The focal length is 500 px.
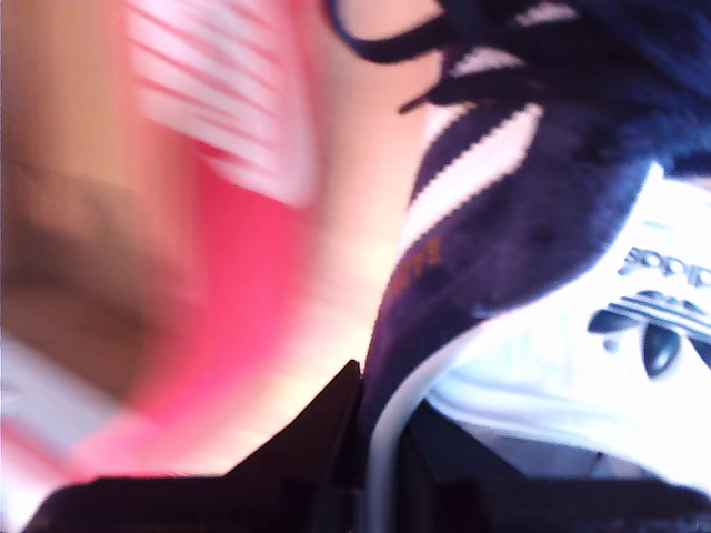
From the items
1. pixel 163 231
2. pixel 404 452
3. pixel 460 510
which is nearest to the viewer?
pixel 460 510

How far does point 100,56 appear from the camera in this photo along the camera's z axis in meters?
0.260

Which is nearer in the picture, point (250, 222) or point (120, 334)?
point (250, 222)

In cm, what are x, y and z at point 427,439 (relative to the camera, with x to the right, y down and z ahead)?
(1.1, 3.1, 8.9)

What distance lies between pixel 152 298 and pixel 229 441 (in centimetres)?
9.3

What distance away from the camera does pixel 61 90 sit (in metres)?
0.278

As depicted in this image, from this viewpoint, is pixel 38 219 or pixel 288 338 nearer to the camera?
pixel 288 338

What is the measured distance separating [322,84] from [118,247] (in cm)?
15.9

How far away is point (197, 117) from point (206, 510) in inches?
8.84

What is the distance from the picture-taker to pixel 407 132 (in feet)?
0.672

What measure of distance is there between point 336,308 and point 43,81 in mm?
210

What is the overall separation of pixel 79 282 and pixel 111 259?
0.037 m

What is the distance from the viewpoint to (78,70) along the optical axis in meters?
0.269

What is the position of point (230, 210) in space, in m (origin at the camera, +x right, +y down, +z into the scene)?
(-0.065, -0.028, 0.251)

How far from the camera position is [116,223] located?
0.945 ft

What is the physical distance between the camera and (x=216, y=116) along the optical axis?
0.241 m

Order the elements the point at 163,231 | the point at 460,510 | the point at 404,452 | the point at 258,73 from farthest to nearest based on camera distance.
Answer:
the point at 163,231 → the point at 258,73 → the point at 404,452 → the point at 460,510

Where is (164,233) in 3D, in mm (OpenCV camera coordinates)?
(-106, -18, 273)

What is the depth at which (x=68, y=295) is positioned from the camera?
32.3 centimetres

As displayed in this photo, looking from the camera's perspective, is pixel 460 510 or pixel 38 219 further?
pixel 38 219

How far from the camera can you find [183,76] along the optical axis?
24.2cm

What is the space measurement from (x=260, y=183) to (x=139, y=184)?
0.258 feet

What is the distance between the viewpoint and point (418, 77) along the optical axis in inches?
7.73
